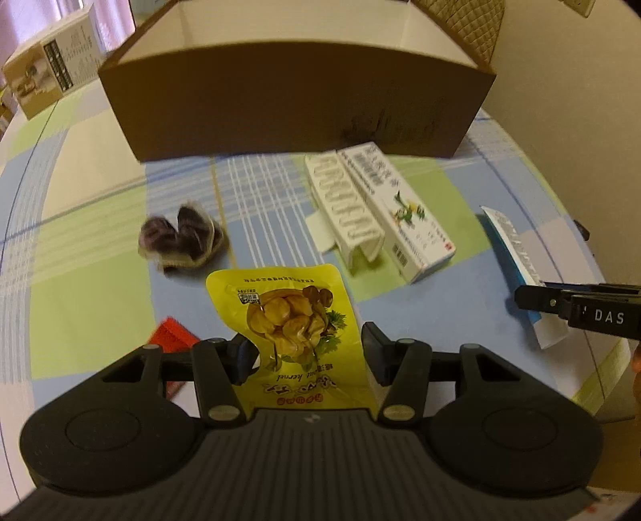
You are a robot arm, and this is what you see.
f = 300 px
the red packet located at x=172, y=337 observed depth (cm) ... 18.8
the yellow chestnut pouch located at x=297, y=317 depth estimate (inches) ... 5.6
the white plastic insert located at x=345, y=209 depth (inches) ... 7.9
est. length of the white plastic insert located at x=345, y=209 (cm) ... 8.9
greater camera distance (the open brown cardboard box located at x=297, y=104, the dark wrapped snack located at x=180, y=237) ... open brown cardboard box
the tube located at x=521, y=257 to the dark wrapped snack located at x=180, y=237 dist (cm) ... 26.9
